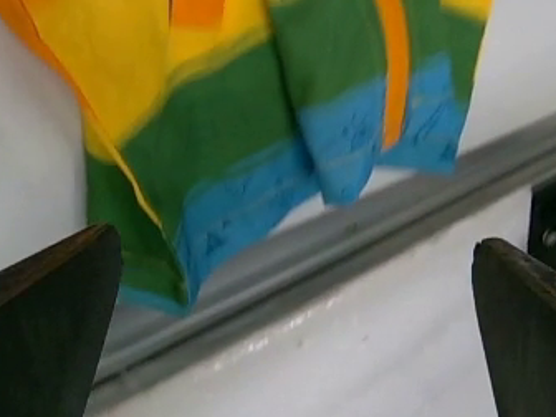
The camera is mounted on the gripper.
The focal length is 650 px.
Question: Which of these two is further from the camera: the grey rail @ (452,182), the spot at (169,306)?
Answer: the grey rail @ (452,182)

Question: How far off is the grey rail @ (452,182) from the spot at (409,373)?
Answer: about 5.4 inches

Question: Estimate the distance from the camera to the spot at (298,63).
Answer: about 11.8 inches

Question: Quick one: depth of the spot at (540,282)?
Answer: about 4.3 inches

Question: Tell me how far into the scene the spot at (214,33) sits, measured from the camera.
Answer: about 10.7 inches

